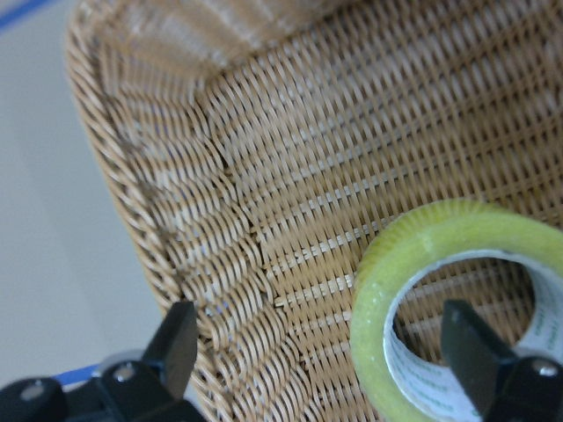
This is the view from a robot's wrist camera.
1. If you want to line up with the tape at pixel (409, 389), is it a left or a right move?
Right.
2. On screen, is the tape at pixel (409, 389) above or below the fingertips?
Below.
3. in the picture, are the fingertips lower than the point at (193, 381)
No.
